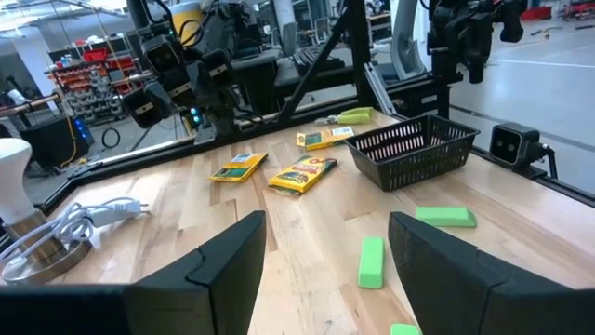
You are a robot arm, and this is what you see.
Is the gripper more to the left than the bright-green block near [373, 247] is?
yes

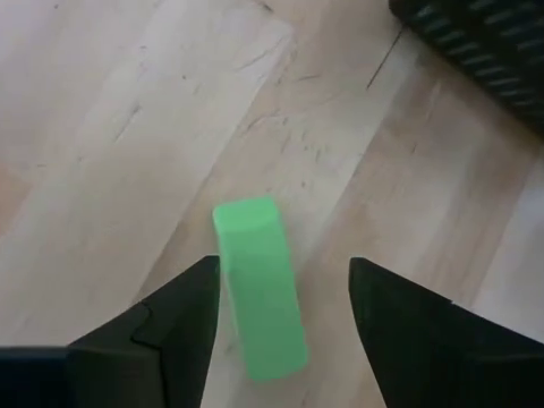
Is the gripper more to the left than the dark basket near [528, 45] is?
yes

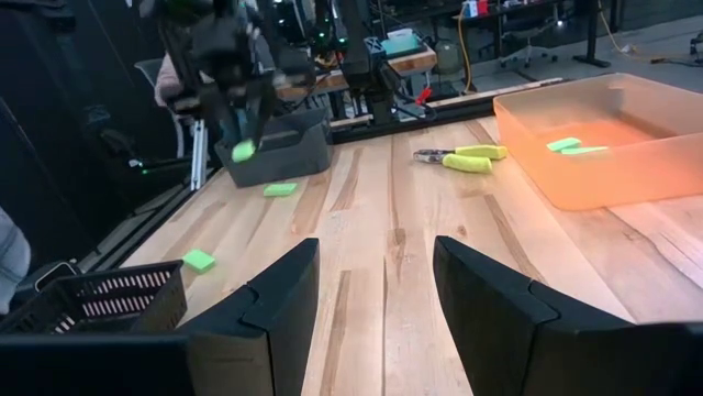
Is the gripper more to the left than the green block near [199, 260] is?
no

